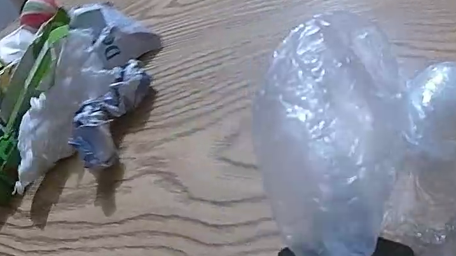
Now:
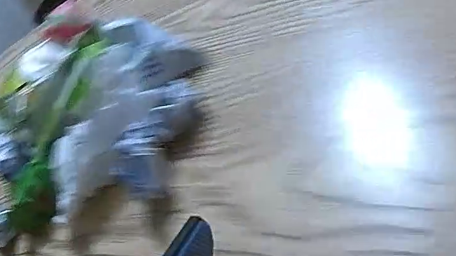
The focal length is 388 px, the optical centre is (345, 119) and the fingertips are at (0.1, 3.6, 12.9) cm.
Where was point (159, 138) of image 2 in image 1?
[106, 112]
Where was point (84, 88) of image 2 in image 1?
[45, 69]
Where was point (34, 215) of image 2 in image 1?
[2, 187]
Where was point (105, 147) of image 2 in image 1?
[61, 121]
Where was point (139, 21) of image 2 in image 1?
[102, 7]
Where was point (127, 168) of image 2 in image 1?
[78, 139]
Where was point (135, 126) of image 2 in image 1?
[88, 102]
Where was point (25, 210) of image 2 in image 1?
out of view
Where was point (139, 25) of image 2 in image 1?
[103, 11]
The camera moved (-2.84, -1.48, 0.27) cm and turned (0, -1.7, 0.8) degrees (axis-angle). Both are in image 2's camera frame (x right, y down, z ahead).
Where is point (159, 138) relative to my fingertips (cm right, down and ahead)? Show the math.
Match in image 1: (106, 112)
Lens distortion: too large to triangulate
Depth by eye ≈ 22.8 cm
Right of the camera ≈ -12.0 cm
Down from the camera ≈ 1.2 cm
From the fingertips = (right, down, depth) − fingertips = (-12.0, 1.2, 22.8) − (0.1, 3.6, 12.9) = (-12.1, -2.4, 9.9) cm
Between the fingers? no
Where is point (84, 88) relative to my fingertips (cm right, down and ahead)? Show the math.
Match in image 1: (45, 69)
Lens distortion: too large to triangulate
Depth by eye ≈ 22.2 cm
Right of the camera ≈ -18.0 cm
Down from the camera ≈ -2.1 cm
From the fingertips = (right, down, depth) − fingertips = (-18.0, -2.1, 22.2) − (0.1, 3.6, 12.9) = (-18.1, -5.7, 9.3) cm
Between the fingers? no
